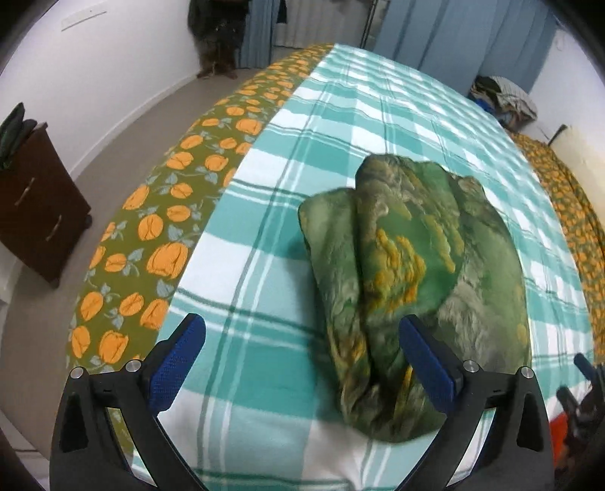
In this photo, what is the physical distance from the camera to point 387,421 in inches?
4.71

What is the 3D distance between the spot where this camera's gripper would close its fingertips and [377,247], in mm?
80

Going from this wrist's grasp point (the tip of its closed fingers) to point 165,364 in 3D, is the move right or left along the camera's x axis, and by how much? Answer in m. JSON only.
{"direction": "left", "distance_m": 0.047}

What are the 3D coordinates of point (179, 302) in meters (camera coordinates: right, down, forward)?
(-0.125, 0.054, 0.213)

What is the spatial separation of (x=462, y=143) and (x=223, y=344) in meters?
0.828

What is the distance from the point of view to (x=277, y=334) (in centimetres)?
21.2

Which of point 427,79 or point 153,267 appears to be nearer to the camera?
point 153,267

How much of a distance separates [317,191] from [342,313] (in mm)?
206

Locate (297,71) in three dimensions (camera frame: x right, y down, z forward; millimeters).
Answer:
(-10, -611, 626)

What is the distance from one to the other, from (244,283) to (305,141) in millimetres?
288

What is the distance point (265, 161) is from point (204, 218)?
139mm

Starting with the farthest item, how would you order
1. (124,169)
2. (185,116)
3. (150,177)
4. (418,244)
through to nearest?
(185,116)
(124,169)
(150,177)
(418,244)

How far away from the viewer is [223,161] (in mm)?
328

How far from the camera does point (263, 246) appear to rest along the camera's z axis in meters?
0.265

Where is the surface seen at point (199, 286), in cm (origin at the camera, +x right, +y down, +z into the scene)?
(-10.6, 3.8, 22.6)

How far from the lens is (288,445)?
0.508 feet

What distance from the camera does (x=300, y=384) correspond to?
190 mm

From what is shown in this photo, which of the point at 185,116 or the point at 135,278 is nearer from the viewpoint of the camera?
the point at 135,278

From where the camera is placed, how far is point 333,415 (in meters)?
0.178

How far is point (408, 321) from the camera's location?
3.67 inches

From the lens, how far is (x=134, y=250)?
22.4 centimetres

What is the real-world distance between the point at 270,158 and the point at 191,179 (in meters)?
0.130

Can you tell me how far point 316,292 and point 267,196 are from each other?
0.475 feet

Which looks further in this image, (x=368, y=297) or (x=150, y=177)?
(x=150, y=177)

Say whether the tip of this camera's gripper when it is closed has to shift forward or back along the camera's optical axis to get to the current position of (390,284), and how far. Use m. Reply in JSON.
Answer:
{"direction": "forward", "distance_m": 0.026}

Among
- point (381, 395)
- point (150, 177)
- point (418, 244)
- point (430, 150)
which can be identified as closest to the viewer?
point (381, 395)

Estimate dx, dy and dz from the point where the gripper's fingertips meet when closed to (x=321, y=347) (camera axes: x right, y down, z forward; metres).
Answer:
(0.020, 0.061, 0.084)
